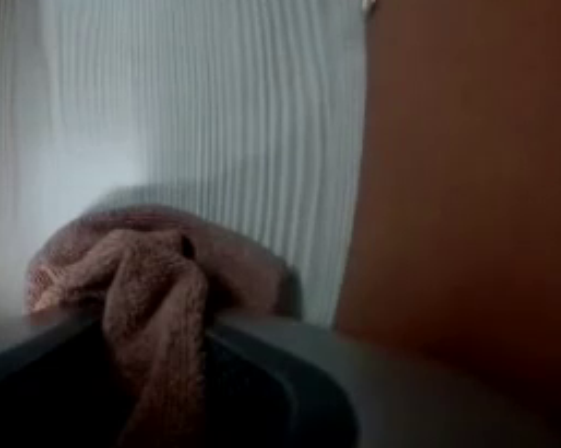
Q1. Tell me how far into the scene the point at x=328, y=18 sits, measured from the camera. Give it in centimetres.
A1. around 9.5 centimetres

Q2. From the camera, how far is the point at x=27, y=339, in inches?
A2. around 2.6 inches

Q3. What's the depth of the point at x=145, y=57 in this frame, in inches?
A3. around 3.6 inches

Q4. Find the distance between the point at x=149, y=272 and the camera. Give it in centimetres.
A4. around 9.6 centimetres

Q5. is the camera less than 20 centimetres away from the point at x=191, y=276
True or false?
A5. true

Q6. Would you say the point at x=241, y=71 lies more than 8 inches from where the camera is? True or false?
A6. false

